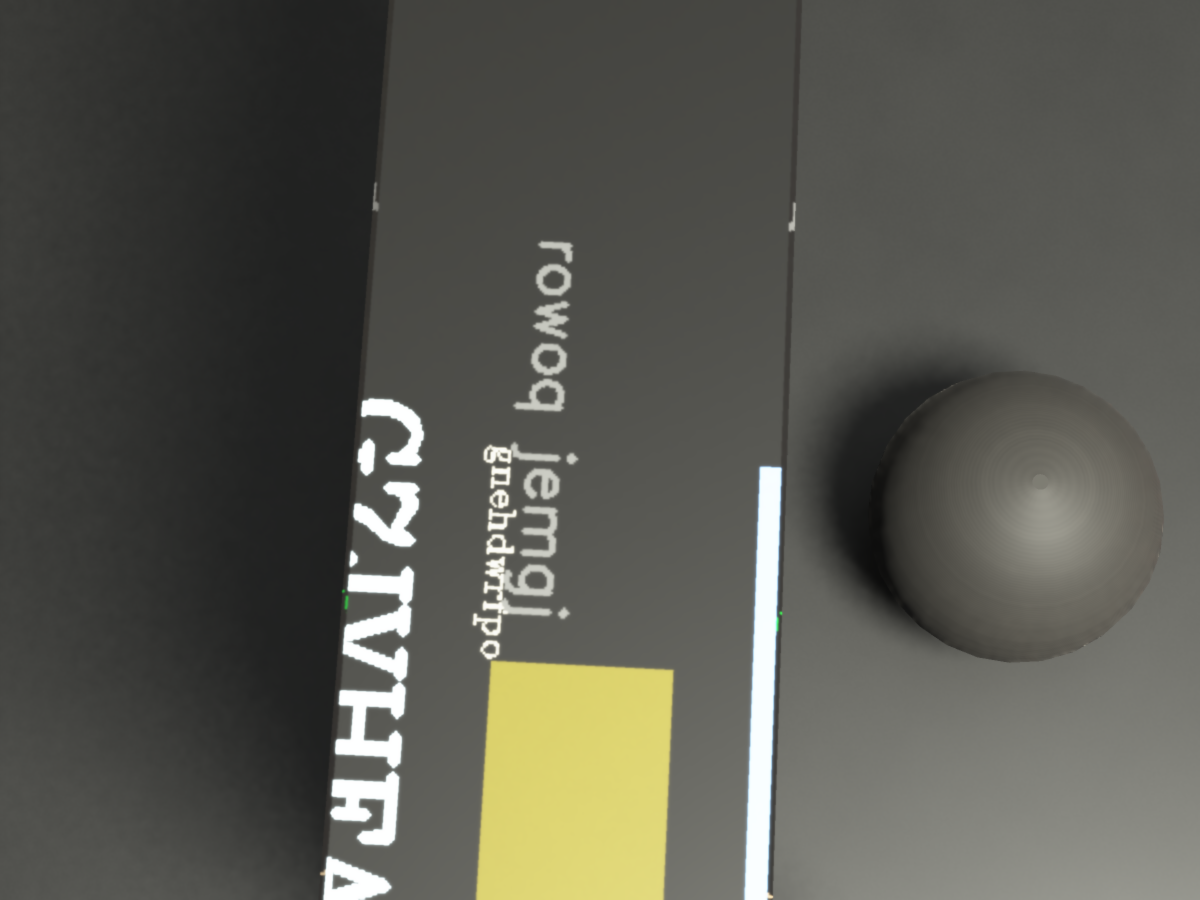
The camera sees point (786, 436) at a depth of 306 mm.
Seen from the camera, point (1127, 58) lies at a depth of 622 mm.
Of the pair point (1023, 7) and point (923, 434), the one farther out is point (1023, 7).
